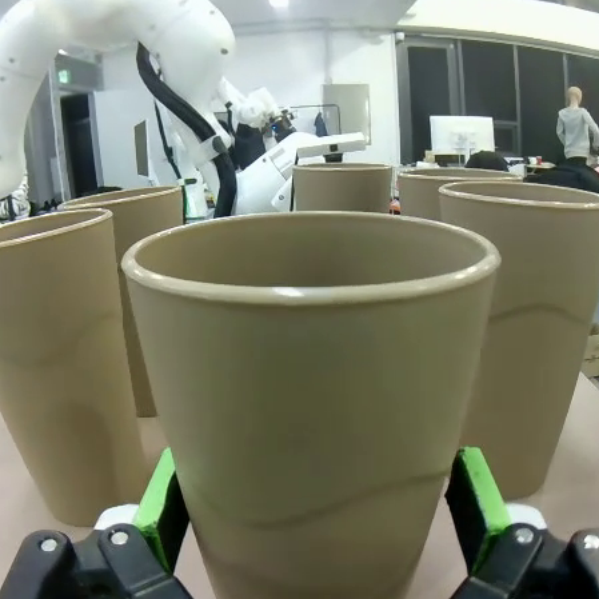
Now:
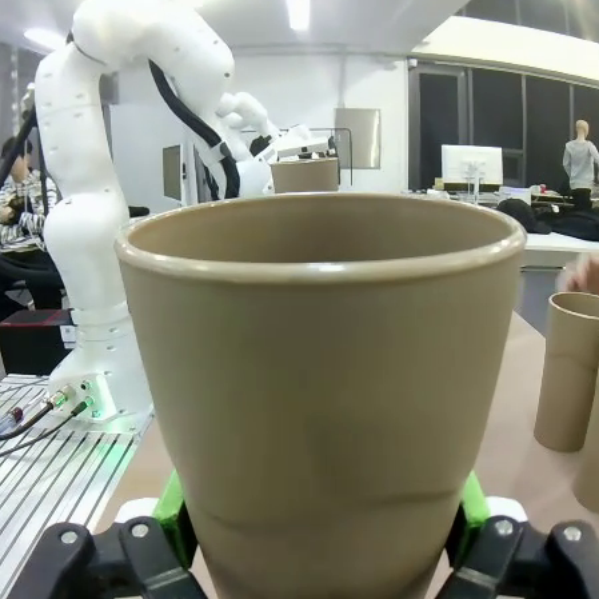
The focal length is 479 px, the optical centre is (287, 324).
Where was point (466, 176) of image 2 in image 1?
[456, 147]
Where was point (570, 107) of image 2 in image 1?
[564, 77]
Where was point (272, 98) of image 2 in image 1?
[257, 76]
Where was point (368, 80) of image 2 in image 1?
[355, 55]
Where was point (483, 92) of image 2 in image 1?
[473, 63]
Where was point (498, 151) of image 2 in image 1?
[488, 120]
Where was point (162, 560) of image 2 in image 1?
on the gripper
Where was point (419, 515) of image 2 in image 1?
on the gripper
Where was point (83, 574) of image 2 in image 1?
on the gripper
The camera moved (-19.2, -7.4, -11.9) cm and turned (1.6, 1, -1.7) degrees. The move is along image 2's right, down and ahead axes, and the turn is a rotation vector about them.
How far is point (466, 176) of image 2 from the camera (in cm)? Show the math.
Match in image 1: (456, 147)
Lens distortion: too large to triangulate
Depth ≈ 508.3 cm
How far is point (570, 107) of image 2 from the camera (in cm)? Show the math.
Match in image 1: (564, 77)
Lens distortion: too large to triangulate
Depth ≈ 547.2 cm
